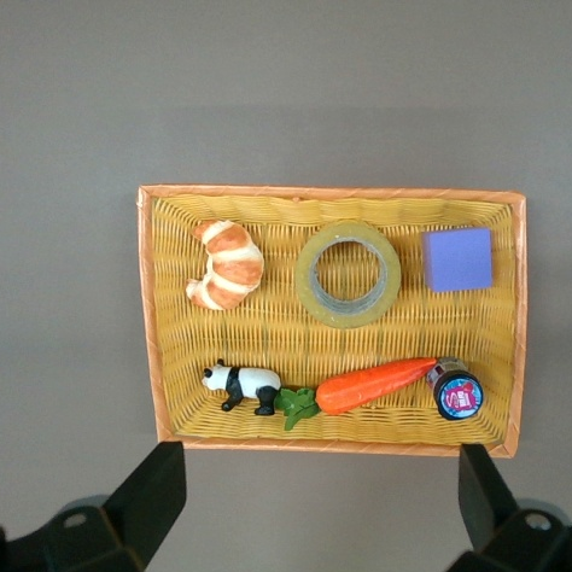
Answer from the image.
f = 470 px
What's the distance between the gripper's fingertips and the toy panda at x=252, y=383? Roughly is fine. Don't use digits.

fifteen inches

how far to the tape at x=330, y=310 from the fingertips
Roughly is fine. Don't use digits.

thirteen inches

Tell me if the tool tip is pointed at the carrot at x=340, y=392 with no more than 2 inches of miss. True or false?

false

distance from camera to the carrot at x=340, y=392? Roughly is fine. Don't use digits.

twenty inches

